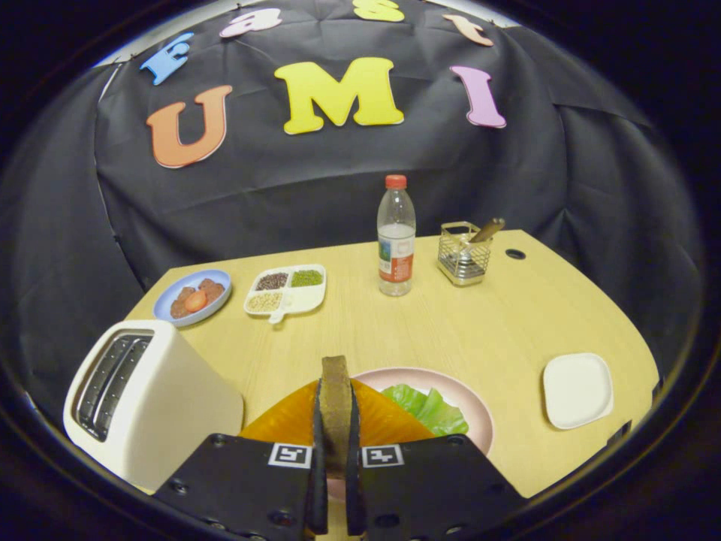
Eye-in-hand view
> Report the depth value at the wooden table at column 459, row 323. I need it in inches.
14.4 inches
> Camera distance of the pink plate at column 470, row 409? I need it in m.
0.207 metres
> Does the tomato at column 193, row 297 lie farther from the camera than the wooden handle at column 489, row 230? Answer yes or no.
Yes
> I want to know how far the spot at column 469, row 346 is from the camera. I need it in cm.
31.6 centimetres
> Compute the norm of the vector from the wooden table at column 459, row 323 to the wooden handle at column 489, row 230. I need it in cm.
18.2 centimetres
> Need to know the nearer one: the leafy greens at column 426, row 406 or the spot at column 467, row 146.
The leafy greens at column 426, row 406
